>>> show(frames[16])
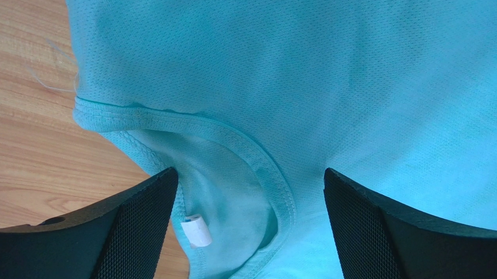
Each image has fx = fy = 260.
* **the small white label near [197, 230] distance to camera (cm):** 16.9
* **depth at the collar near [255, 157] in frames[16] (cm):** 14.6
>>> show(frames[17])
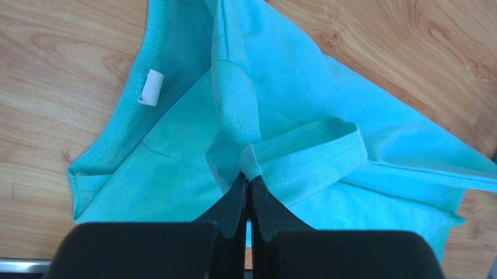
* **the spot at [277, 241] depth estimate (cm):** 3.4
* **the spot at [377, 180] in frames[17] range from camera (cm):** 35.1
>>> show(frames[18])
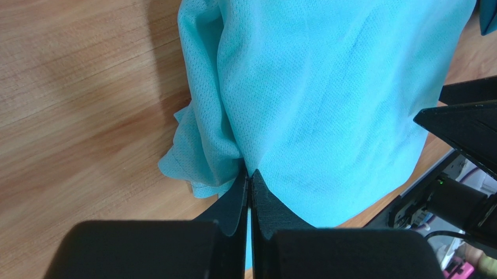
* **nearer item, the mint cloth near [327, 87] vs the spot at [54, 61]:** spot at [54, 61]
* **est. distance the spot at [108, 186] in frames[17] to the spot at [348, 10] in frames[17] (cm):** 28.9
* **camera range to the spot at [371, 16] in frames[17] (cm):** 28.5
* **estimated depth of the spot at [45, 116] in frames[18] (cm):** 10.7
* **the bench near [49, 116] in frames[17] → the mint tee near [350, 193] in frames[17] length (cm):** 32.5
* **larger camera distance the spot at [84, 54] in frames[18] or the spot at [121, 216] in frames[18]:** spot at [121, 216] in frames[18]
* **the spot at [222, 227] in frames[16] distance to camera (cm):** 17.6
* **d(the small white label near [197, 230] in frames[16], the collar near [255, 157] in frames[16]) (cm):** 6.7
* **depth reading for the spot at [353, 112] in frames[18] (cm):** 17.8
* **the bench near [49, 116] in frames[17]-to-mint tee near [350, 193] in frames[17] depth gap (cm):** 14.3
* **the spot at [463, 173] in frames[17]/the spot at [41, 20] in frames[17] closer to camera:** spot at [41, 20] in frames[17]
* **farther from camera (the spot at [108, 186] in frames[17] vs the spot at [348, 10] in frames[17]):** spot at [348, 10] in frames[17]
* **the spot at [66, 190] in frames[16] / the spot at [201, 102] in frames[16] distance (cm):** 10.7
